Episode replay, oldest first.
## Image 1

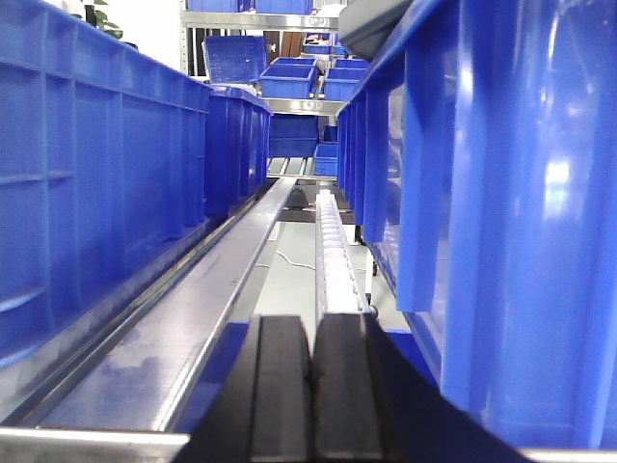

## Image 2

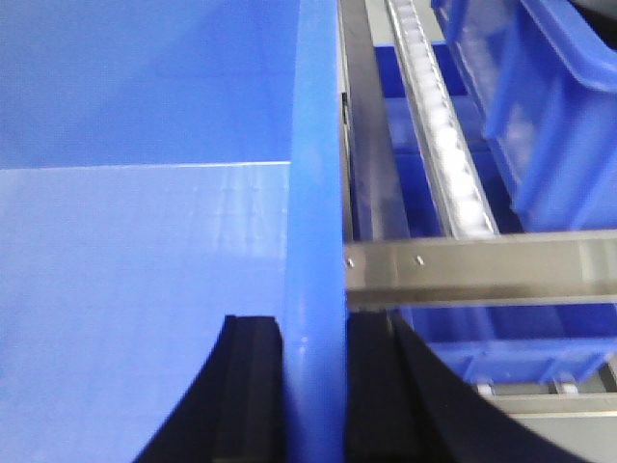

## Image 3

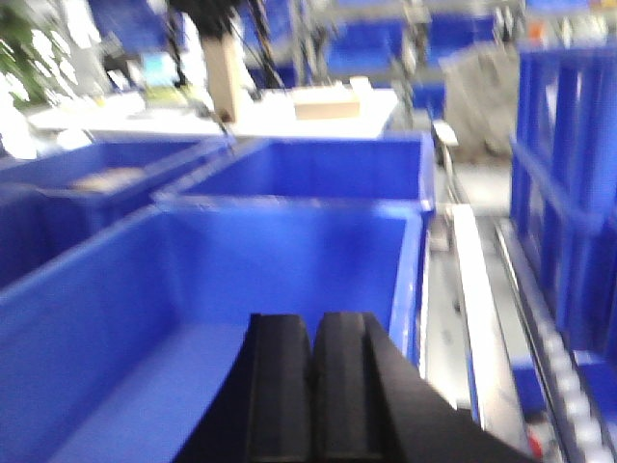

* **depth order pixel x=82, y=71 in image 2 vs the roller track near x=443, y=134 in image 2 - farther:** The roller track near x=443, y=134 in image 2
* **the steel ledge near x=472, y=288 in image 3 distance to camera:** 679 millimeters
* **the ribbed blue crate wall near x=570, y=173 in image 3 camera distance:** 542 millimeters
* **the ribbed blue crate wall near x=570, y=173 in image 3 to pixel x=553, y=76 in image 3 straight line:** 148 millimeters
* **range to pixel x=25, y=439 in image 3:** 391 millimeters
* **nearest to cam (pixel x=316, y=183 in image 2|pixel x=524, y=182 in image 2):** Pixel x=316, y=183 in image 2
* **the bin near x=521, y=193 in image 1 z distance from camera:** 150 millimeters
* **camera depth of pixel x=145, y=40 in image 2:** 268 millimeters
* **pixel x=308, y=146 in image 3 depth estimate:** 922 millimeters
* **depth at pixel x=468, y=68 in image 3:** 1778 millimeters
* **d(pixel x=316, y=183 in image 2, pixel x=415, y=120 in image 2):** 436 millimeters
